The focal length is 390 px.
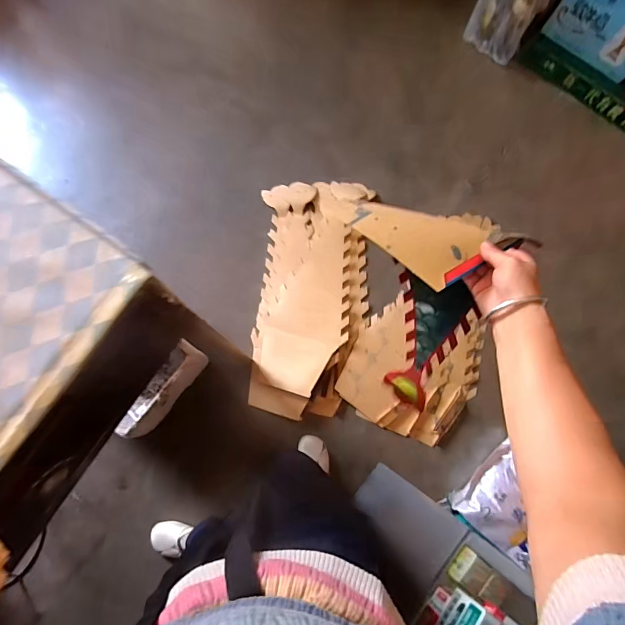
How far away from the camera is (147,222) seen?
140.7 cm

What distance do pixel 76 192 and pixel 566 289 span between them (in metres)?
1.732

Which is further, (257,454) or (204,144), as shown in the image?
(204,144)

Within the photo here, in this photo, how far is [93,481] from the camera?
1165mm

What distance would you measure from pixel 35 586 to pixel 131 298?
4.224 ft

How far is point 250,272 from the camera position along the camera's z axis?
1315 mm

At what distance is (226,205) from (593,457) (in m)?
1.352

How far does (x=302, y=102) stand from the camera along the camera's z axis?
59.70 inches

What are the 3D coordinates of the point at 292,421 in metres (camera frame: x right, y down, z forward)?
(-0.065, 0.339, 1.199)

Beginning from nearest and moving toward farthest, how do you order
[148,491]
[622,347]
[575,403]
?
[575,403] < [148,491] < [622,347]

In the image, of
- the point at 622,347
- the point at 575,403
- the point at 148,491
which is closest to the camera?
the point at 575,403

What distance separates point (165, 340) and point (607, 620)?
0.508 meters

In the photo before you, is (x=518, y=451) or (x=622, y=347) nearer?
(x=518, y=451)

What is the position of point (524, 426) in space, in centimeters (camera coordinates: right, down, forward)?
(19.7, 10.8, 37.4)

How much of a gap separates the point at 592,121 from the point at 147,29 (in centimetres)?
165.1

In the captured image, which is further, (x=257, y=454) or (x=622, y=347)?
(x=622, y=347)

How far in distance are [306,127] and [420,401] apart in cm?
110.4

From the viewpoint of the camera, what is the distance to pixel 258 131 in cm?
149.8

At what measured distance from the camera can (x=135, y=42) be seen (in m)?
1.486

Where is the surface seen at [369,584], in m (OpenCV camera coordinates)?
(0.057, 0.278, 0.389)

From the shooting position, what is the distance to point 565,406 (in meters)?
0.362

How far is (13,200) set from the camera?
1.416 ft

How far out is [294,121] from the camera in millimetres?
1509
